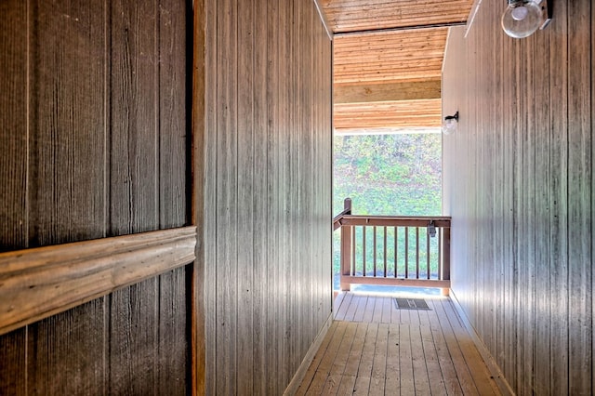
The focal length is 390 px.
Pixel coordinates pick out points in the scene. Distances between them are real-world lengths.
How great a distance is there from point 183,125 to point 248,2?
2.71 ft

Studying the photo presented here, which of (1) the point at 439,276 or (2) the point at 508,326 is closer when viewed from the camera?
(2) the point at 508,326

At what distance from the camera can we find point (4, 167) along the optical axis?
1.86 ft

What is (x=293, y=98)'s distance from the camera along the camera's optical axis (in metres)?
2.29

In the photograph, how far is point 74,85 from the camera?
27.0 inches

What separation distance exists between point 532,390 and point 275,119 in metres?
1.81

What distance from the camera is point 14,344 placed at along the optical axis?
0.58 metres

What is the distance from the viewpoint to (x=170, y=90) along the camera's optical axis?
945 mm

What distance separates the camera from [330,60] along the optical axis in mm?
3740

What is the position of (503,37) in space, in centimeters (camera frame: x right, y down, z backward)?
(127, -99, -239)

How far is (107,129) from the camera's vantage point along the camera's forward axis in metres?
0.76

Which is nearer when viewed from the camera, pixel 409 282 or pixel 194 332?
pixel 194 332

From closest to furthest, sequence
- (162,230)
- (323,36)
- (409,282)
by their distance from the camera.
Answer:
(162,230), (323,36), (409,282)

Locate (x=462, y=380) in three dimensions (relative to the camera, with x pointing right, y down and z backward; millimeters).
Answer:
(1081, 1197, -2547)

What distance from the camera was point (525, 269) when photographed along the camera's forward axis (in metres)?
1.97

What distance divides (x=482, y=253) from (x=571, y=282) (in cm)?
154

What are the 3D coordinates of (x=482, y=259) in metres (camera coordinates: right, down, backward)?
(1.40, 0.47, -2.93)

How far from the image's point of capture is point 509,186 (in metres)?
2.21

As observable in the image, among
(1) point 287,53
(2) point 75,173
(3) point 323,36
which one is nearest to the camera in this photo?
(2) point 75,173

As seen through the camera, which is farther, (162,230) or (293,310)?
(293,310)

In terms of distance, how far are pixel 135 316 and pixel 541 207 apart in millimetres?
1719

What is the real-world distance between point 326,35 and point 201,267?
3.01 meters

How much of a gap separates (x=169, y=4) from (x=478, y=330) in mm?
3173
